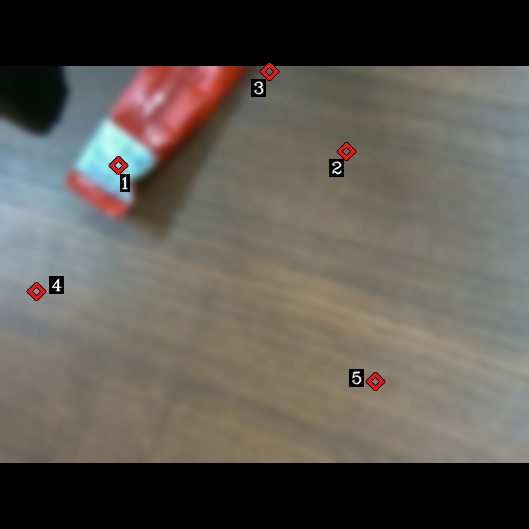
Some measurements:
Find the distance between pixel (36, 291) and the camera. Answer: 218 millimetres
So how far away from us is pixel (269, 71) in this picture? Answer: 210 millimetres
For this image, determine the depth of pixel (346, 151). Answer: 196 millimetres
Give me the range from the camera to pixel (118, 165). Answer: 200 millimetres
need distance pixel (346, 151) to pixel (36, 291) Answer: 139 millimetres
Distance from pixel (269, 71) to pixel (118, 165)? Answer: 71 millimetres
